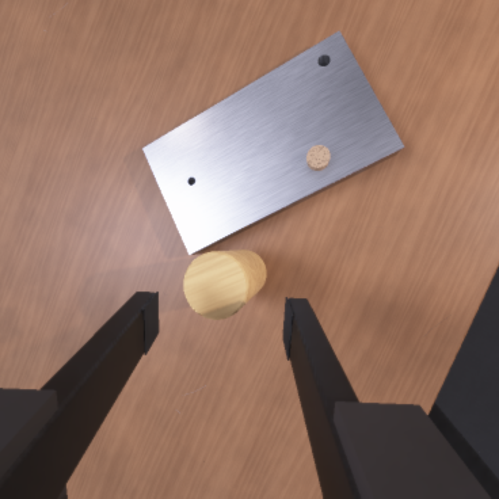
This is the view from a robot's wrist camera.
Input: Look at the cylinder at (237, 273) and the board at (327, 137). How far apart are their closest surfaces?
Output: 12 mm
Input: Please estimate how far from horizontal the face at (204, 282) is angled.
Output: 0°
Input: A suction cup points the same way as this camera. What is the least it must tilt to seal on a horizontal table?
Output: 11°
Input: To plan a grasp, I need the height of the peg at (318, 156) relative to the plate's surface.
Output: 9 mm
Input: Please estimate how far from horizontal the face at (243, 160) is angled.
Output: 0°
